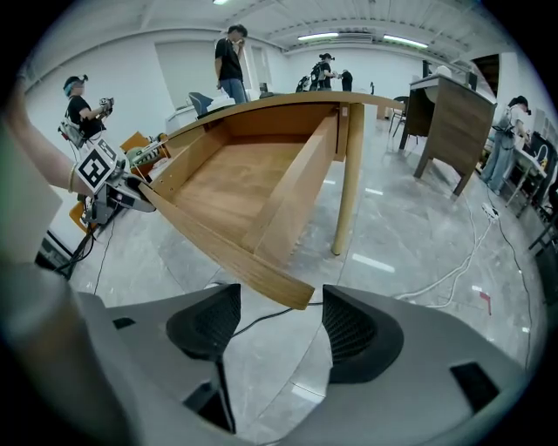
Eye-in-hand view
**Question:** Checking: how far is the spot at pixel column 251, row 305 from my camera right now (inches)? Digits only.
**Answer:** 14.4

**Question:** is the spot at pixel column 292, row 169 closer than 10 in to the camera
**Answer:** Yes.

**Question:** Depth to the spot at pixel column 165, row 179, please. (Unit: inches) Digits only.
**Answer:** 10.0

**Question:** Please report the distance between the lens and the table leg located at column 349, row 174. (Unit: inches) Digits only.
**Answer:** 10.3

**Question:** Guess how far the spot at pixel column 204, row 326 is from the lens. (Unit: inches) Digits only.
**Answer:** 2.0

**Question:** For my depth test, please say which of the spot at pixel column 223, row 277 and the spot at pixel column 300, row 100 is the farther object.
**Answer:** spot at pixel column 223, row 277

